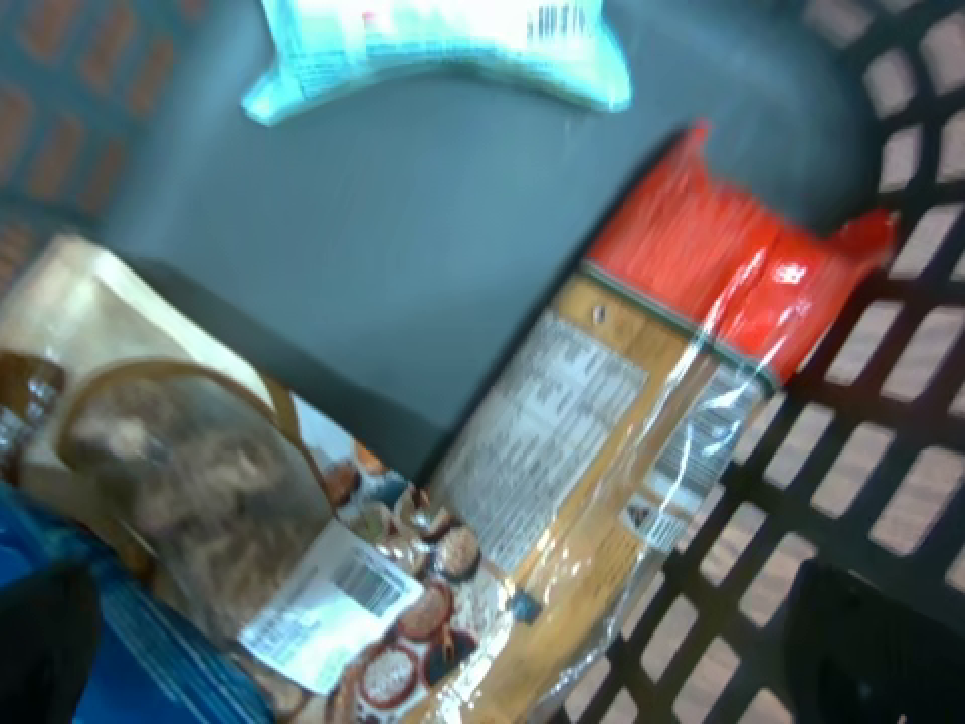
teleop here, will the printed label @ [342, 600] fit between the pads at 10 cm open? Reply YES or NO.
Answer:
YES
